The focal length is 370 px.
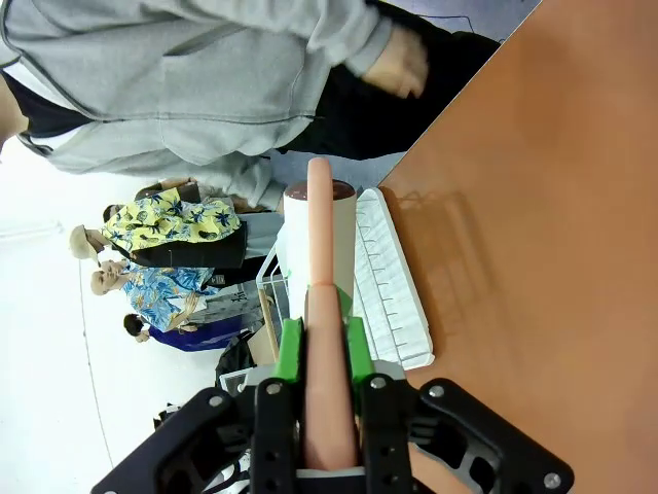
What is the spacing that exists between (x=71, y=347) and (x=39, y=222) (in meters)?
1.97

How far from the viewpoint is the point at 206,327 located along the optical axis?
4.58 metres

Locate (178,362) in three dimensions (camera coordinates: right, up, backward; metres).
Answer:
(-2.254, -1.622, -5.066)

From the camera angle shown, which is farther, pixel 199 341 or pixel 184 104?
pixel 199 341

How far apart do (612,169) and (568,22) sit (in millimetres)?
164

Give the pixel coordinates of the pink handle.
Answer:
[321, 258]

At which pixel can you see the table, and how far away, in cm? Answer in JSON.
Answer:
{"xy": [535, 206], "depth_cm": 37.2}

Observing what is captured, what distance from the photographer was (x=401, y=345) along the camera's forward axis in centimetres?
62.3

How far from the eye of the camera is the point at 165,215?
1.73 m

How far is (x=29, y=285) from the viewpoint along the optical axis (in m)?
4.38

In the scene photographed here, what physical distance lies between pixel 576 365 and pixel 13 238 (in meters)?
6.72

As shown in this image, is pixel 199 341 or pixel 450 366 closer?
pixel 450 366

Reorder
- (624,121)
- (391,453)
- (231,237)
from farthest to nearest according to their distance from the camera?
1. (231,237)
2. (624,121)
3. (391,453)

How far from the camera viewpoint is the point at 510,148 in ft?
1.28

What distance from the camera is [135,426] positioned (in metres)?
4.58

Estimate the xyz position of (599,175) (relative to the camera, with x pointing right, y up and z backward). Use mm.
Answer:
(267, 77, -294)

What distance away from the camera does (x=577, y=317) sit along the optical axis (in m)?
0.33

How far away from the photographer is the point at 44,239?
15.315 feet

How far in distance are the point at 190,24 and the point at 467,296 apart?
0.55 meters
